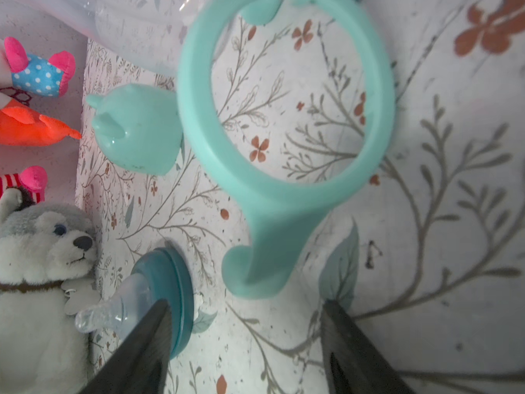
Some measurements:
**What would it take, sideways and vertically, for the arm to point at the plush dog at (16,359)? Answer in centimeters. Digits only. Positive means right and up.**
(-23.9, -19.5)

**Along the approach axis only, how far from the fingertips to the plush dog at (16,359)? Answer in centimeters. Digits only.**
9.2

